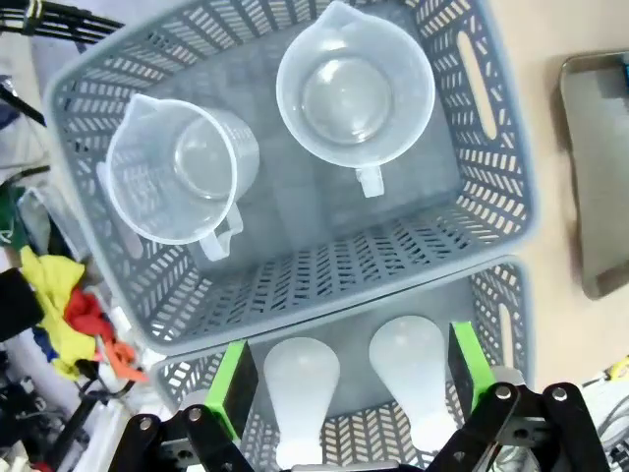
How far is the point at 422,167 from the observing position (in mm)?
322

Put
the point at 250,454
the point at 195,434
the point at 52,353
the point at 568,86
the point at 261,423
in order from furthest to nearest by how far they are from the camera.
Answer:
the point at 52,353
the point at 261,423
the point at 250,454
the point at 568,86
the point at 195,434

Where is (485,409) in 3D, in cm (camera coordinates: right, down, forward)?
(4.7, 4.7, 8.4)

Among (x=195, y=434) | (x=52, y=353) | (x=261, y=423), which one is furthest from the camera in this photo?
(x=52, y=353)

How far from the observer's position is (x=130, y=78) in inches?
9.86

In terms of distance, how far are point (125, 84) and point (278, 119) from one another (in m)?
0.143

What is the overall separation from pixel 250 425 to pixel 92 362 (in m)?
1.213

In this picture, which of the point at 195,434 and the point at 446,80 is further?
the point at 446,80

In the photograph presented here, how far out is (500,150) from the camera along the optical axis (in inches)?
9.05

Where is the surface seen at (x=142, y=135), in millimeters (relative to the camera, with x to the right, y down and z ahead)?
(-133, -82, 244)

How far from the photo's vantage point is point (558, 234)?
0.347m

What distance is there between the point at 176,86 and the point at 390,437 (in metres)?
0.433

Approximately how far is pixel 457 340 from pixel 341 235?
0.227 meters

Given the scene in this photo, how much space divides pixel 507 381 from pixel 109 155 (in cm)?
25.2

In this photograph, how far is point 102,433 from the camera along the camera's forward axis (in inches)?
51.61

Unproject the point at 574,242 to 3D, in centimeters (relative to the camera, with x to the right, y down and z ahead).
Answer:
(31.0, 0.1, 34.9)

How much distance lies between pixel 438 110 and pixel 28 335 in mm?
2144

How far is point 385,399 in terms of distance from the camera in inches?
16.03

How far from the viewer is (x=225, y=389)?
0.354 ft

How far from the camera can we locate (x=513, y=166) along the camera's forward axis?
0.723 ft

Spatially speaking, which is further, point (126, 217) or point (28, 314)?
point (28, 314)

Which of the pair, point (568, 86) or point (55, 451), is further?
point (55, 451)

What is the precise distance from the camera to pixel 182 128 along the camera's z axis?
1.011ft
